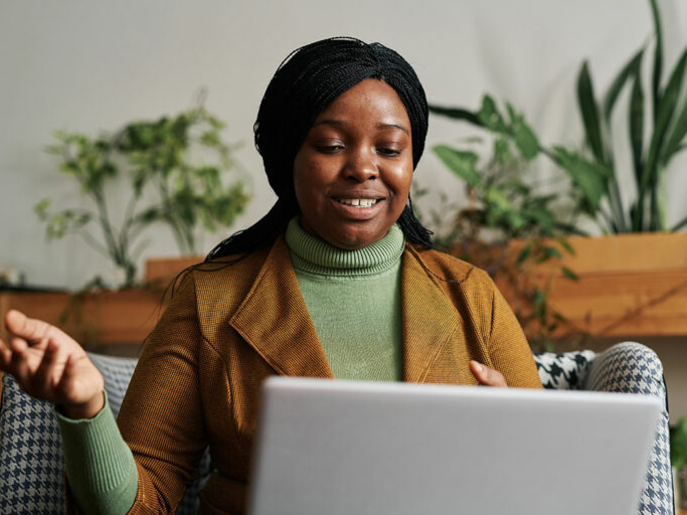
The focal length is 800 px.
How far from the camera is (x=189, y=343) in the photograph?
1.23 metres

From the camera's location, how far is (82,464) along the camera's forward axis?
3.05ft

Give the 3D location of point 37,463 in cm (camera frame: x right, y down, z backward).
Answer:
(-49, 33, -128)

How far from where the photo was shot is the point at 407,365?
1.20m

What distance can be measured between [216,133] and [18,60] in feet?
3.32

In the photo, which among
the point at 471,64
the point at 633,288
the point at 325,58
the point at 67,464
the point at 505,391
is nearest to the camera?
the point at 505,391

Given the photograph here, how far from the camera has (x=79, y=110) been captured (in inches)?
133

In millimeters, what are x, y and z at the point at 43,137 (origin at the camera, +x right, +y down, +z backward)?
(-1281, -514, -3407)

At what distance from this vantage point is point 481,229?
274 cm

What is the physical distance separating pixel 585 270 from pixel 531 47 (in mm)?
892

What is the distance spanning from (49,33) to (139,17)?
0.43 m

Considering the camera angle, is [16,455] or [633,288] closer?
[16,455]

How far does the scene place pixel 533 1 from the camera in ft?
9.44

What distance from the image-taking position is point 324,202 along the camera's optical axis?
4.06 feet

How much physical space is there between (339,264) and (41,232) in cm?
243

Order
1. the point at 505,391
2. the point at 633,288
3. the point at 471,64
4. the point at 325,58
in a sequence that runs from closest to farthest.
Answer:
the point at 505,391 < the point at 325,58 < the point at 633,288 < the point at 471,64

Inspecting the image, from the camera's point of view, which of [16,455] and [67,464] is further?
[16,455]

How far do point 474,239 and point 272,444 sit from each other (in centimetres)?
202

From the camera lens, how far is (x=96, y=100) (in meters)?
3.36

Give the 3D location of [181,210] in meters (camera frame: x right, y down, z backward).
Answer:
(-0.64, -0.19, -3.17)

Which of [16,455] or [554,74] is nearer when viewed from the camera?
[16,455]

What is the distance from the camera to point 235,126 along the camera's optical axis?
3.19 m

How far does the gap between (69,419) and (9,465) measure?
1.50 ft
